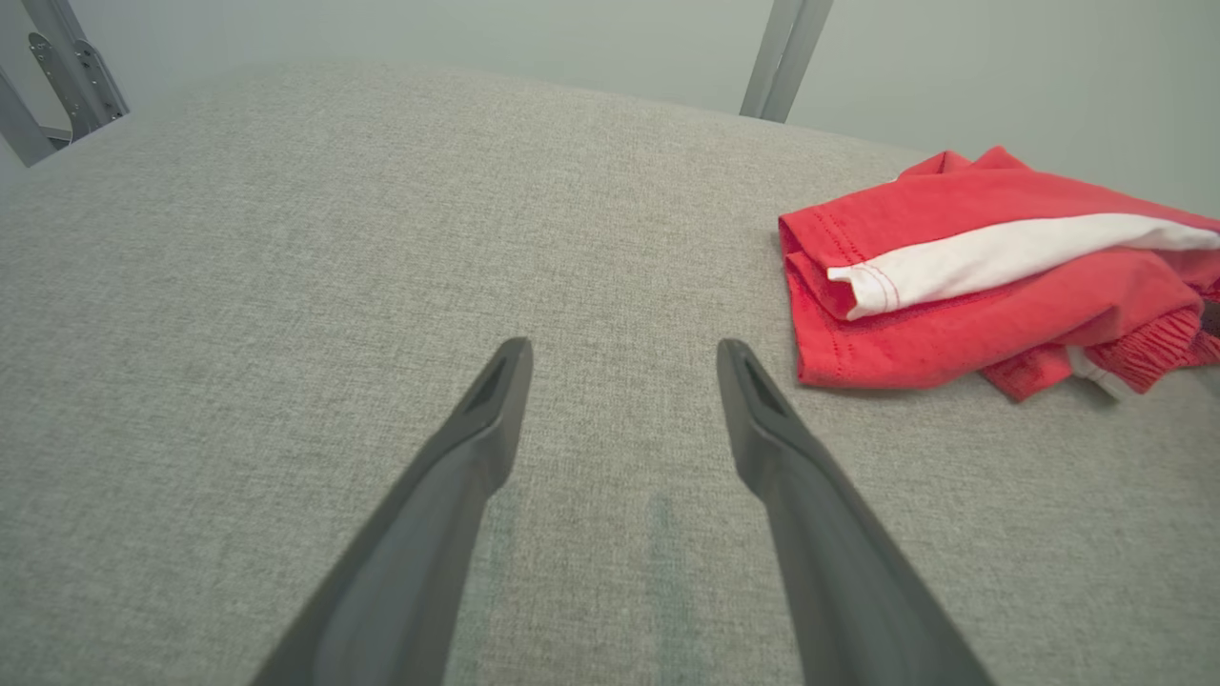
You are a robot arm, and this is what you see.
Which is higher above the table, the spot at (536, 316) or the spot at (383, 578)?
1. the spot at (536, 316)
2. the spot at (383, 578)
2
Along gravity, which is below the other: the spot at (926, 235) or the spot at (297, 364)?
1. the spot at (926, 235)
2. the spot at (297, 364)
2
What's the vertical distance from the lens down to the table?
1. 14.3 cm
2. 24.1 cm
1
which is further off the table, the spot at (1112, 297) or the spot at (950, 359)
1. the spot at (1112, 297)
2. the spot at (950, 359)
1
